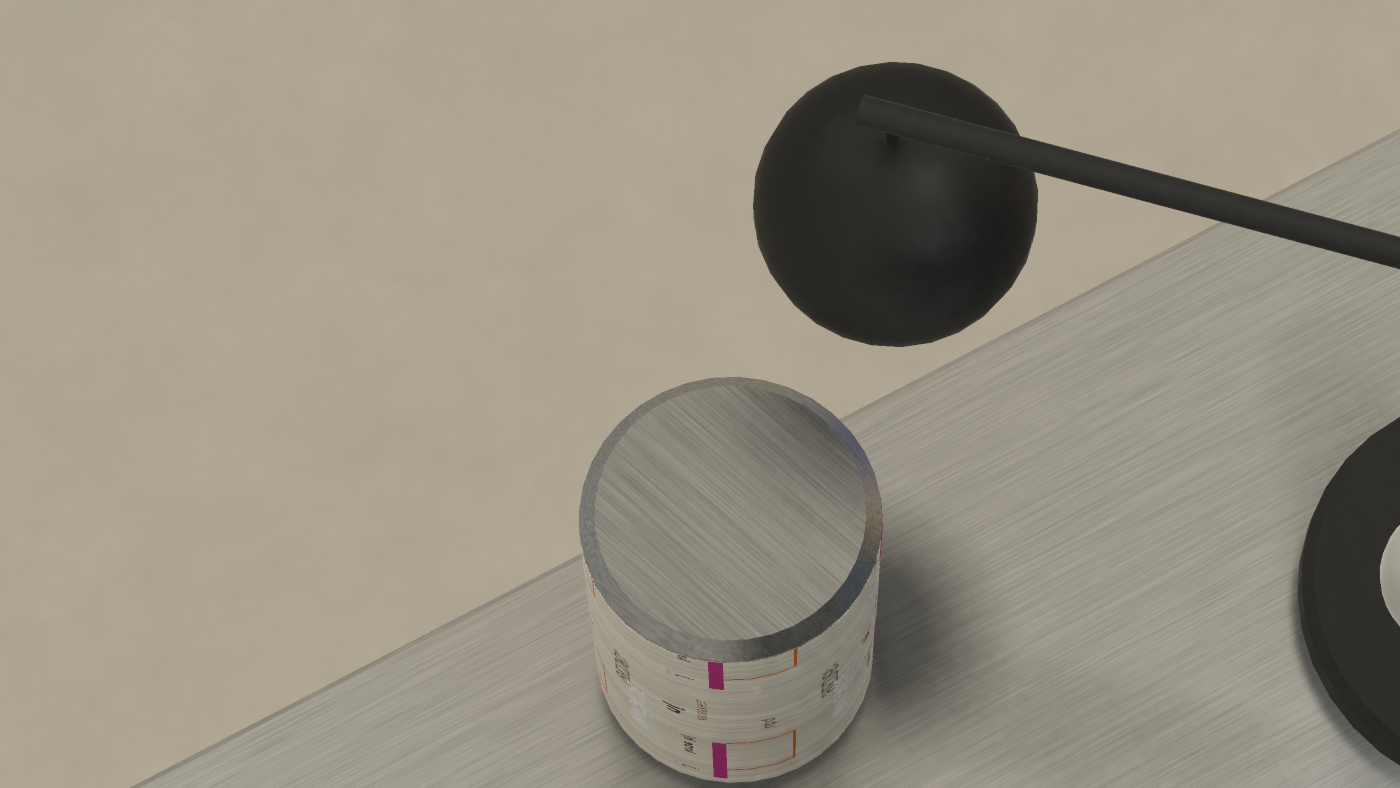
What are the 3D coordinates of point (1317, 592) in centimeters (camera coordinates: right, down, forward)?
(16.4, 5.3, 103.0)

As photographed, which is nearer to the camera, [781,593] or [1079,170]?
[1079,170]

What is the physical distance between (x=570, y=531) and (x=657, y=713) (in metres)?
0.84

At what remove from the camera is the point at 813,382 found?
1.85 m

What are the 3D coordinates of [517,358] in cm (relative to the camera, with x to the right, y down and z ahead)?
(-8.8, -1.7, 186.0)

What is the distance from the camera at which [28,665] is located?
180.5 cm

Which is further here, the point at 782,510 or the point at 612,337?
the point at 612,337

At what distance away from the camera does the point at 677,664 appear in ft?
3.08

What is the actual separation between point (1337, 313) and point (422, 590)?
0.81m

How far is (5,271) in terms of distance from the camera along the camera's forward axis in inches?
74.09

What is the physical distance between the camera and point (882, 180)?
884 millimetres

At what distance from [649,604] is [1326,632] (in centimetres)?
20.2

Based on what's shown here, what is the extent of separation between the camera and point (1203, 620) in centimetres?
104.3

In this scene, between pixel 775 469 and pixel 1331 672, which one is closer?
pixel 775 469

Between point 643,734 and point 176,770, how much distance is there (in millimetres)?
127

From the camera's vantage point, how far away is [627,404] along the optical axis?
72.82 inches

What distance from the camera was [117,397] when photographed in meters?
1.86
